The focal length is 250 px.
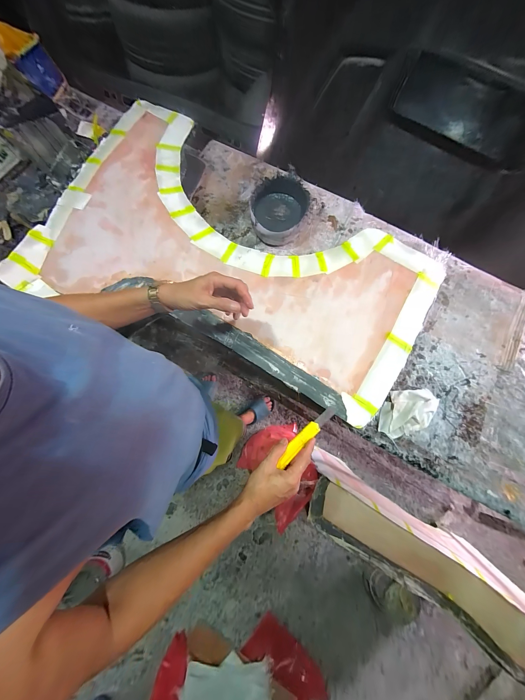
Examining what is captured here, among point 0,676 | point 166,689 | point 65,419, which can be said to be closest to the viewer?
point 0,676

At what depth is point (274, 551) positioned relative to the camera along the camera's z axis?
1246 millimetres

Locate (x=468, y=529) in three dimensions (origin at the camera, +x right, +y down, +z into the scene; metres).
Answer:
(1.041, 0.902, 1.263)

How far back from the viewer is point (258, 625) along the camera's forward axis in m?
1.258

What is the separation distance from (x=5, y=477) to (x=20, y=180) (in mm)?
1009

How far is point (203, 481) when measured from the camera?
4.345 feet

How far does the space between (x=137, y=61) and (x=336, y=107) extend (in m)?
1.056

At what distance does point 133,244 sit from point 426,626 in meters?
1.936

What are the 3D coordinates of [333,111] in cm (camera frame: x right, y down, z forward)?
(33.7, -112.3, 112.9)

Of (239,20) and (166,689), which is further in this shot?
(166,689)

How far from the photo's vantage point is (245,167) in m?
0.820

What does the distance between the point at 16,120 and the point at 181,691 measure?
2192mm

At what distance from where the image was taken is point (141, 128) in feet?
2.020

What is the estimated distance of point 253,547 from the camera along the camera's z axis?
4.146 ft

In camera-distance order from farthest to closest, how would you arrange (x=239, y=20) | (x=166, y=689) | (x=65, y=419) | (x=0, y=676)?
(x=166, y=689), (x=239, y=20), (x=65, y=419), (x=0, y=676)

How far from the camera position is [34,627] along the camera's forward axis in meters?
0.165

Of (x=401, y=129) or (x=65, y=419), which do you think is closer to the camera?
(x=65, y=419)

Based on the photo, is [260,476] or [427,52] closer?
[260,476]

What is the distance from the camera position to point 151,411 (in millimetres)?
332

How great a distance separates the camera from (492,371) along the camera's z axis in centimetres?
68.4

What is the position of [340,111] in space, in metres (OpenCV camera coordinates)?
(0.367, -1.112, 1.117)

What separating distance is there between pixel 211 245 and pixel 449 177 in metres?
1.263

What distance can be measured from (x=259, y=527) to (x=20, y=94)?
6.353 feet
